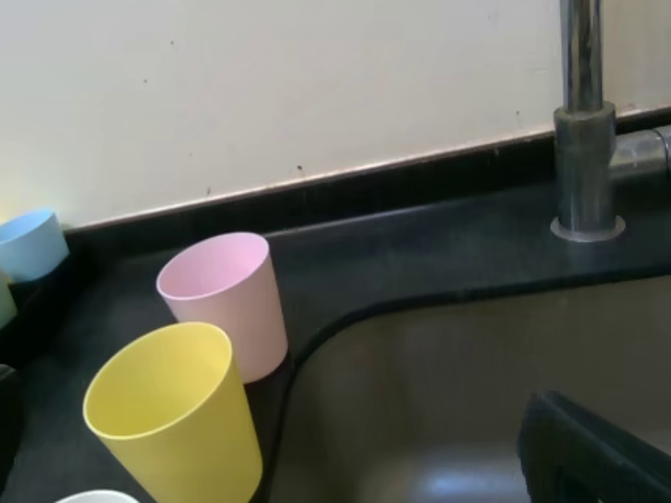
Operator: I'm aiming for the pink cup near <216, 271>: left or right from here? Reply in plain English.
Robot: Left, as far as I can tell.
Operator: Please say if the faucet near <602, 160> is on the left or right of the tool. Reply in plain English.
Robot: Right, judging by the image.
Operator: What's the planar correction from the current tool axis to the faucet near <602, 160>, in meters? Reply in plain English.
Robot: Shift 0.227 m right and 0.052 m down.
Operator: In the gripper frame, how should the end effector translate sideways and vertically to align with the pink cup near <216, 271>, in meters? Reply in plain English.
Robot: Go 0.043 m left and 0.121 m down.
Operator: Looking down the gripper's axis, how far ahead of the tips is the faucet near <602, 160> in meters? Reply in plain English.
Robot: Looks like 0.272 m.
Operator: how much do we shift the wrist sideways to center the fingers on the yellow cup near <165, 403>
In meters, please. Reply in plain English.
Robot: Maybe 0.062 m left.
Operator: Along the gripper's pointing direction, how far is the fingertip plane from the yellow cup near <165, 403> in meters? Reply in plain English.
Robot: Looks like 0.132 m.
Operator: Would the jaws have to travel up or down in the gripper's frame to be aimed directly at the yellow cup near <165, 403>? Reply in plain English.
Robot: It's down.
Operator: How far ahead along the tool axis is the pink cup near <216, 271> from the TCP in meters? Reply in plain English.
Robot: 0.231 m ahead.
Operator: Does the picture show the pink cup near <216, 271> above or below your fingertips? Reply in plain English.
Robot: The pink cup near <216, 271> appears above the fingertips in the picture.
